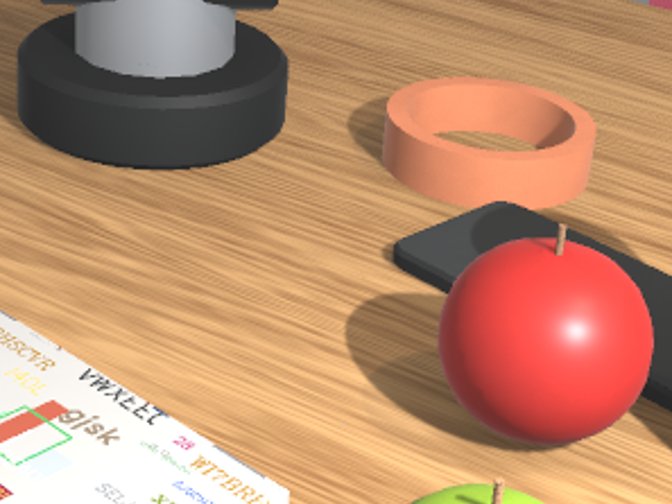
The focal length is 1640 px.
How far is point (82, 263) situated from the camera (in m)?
0.636

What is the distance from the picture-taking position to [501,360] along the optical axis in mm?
520

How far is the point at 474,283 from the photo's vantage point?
534mm

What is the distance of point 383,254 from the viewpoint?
665 millimetres

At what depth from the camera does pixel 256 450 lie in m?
0.535

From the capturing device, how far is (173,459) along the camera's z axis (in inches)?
15.39

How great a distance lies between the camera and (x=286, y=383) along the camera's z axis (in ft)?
1.879
